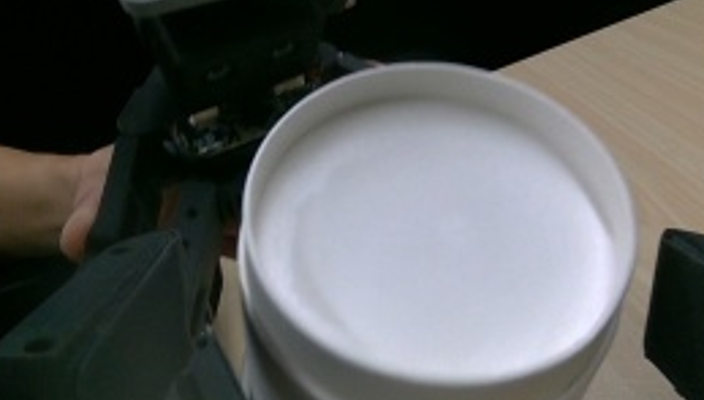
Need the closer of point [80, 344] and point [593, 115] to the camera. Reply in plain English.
Between point [593, 115] and point [80, 344], the nearer to the camera turns out to be point [80, 344].
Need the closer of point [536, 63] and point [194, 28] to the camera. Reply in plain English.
Between point [194, 28] and point [536, 63], the nearer to the camera turns out to be point [194, 28].
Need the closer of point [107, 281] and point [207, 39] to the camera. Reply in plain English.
Between point [207, 39] and point [107, 281], the nearer to the camera turns out to be point [107, 281].
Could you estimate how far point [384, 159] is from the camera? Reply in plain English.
From the lens, point [384, 159] is about 0.114m away.
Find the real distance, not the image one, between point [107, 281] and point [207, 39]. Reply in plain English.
The direct distance between point [107, 281] and point [207, 39] works out to 0.083m.
